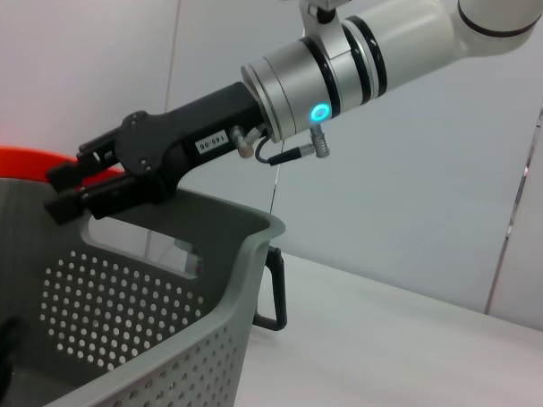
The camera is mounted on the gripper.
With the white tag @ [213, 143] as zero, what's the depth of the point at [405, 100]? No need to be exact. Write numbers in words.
Forty-nine centimetres
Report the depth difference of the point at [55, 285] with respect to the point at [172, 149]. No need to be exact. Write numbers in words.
Seven centimetres
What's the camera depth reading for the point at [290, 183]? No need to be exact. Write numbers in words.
Ninety-six centimetres
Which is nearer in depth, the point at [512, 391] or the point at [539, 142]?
The point at [512, 391]
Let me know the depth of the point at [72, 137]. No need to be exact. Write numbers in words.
Forty-nine centimetres
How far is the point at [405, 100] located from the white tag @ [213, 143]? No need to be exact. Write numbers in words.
Fifty-six centimetres
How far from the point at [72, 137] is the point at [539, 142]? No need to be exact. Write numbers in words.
Sixty-five centimetres
